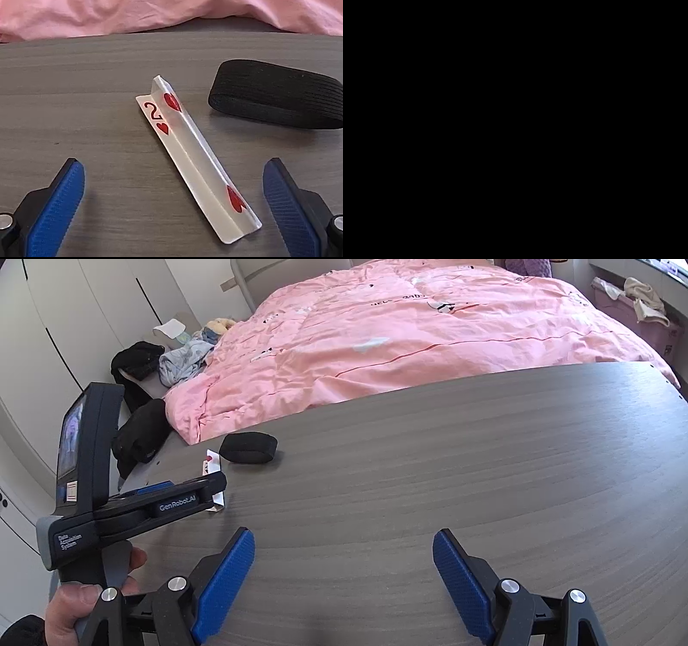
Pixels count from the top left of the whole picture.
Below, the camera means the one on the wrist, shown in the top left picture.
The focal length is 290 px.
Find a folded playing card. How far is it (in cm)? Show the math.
Position in the image: (195, 157)
Edges: (178, 171), (211, 149)
Size in pixels = √((211 − 178)² + (171 − 149)²) = 40 px
Actual size ≈ 1.7 cm
Distance = focal length × actual size ÷ size in pixels = 290 × 1.7 ÷ 40 = 12.3 cm
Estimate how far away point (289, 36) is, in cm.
17.7
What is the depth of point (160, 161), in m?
0.135
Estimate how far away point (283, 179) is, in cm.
9.7
